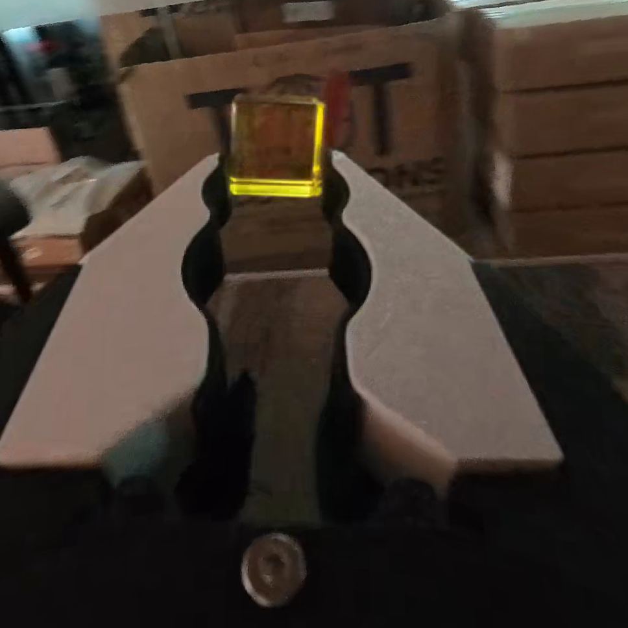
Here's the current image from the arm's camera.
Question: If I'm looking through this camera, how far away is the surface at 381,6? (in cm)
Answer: about 147.2cm

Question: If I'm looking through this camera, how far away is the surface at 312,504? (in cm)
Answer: about 124.1cm

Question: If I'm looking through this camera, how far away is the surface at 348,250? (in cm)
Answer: about 10.3cm

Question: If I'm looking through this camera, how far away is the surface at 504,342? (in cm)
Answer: about 8.4cm

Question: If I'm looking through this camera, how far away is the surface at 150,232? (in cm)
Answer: about 9.9cm

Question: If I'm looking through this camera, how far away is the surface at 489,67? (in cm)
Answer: about 150.4cm

